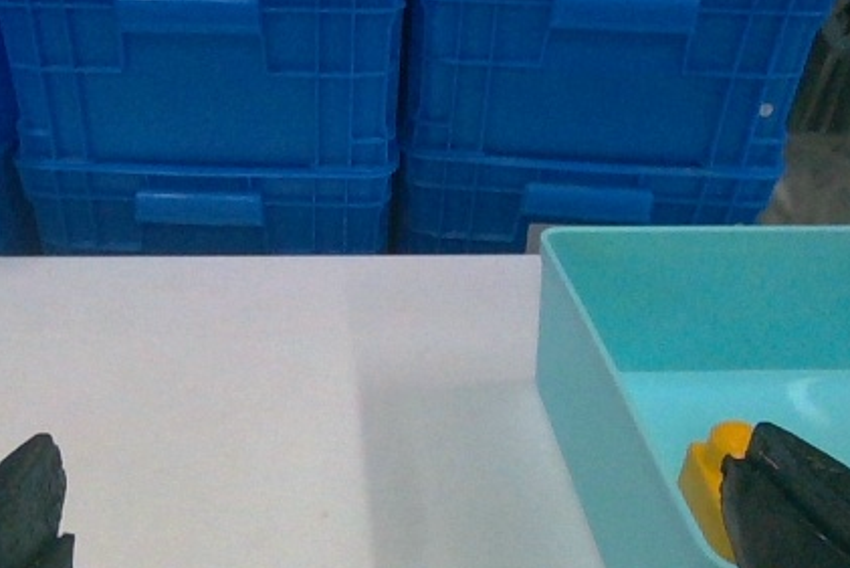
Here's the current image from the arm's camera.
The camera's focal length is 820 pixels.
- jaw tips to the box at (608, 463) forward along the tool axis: 18.9 centimeters
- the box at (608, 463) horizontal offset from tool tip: 11.3 centimeters right
